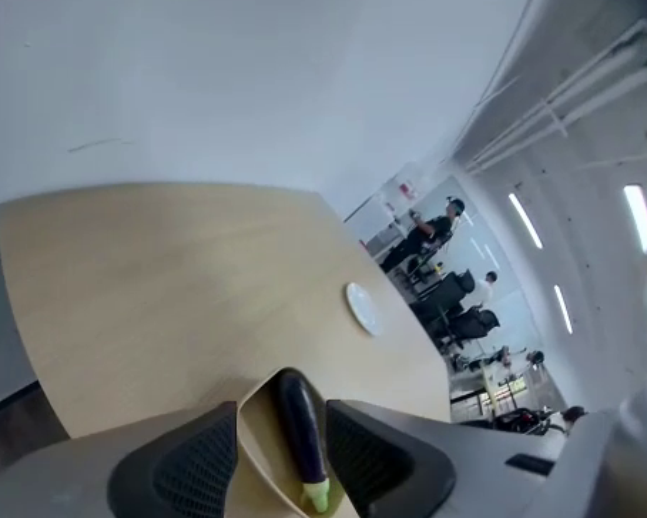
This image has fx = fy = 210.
Which is nearer to us in this shot, point (91, 226) or point (402, 179)? Answer in JSON.
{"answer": "point (91, 226)"}

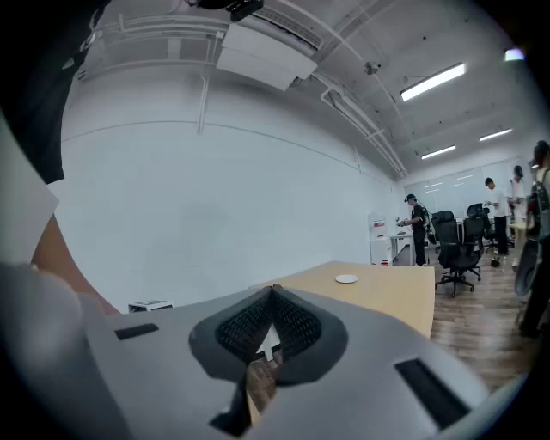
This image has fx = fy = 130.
Which is nearer to us in this shot, point (330, 272) or point (302, 253)? Answer in JSON.
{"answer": "point (330, 272)"}

